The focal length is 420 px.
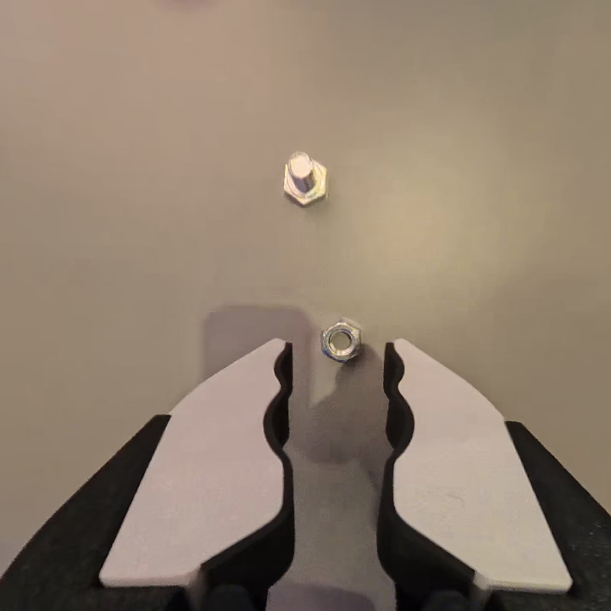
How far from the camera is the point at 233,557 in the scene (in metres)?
0.061

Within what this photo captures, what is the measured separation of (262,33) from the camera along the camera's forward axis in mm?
189

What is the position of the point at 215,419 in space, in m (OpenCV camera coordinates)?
(-0.019, 0.026, 0.092)

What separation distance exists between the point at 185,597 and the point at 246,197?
160mm

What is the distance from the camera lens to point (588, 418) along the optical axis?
181 millimetres

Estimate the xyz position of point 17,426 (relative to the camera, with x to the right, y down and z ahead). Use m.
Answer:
(-0.135, 0.060, 0.205)

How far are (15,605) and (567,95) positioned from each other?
229 mm

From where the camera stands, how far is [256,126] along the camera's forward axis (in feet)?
0.625

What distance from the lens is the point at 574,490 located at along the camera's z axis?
6.9 cm

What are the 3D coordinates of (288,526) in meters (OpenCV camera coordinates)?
(-0.003, 0.039, 0.069)

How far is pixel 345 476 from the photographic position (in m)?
0.192

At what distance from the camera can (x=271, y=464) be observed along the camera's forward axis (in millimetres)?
79

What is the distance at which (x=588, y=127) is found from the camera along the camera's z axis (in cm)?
17.8

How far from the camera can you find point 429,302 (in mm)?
186

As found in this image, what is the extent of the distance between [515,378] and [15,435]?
0.776 feet
